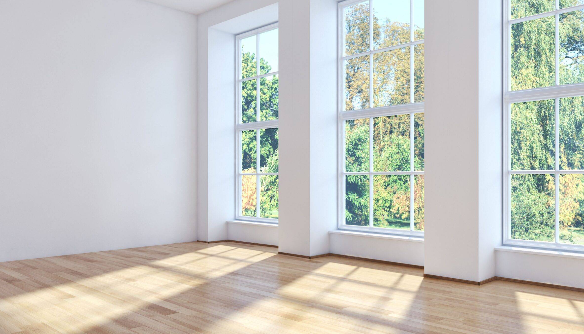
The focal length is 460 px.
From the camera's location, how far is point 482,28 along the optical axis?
4.50 m

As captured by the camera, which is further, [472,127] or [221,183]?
[221,183]

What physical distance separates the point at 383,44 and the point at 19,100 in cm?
472

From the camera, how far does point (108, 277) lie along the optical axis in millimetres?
4915

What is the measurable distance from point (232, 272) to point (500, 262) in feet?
9.26

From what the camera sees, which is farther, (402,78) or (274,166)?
(274,166)

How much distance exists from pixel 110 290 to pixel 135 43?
4233 mm

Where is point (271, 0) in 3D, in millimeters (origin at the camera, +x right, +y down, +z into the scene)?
(-305, -2427, 6684)

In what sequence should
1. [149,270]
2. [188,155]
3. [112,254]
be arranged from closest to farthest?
[149,270] → [112,254] → [188,155]

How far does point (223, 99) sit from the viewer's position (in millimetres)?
7913

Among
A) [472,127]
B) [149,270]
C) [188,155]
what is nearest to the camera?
[472,127]

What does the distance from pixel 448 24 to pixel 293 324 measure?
333cm

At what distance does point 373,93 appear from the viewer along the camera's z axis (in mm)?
6021

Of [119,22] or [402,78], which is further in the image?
[119,22]

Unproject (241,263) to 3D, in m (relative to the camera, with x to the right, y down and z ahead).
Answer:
(-0.63, 1.19, 5.69)

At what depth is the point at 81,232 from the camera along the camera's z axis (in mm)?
6478

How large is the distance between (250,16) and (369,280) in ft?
14.9

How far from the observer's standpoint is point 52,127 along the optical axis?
6209 mm

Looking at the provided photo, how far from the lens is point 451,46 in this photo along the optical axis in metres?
4.64

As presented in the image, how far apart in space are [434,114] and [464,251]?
1.41m

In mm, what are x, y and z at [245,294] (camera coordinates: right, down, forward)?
(-412, 1136, 4107)

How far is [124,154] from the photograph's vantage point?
6977mm

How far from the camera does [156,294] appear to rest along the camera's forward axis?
415 cm
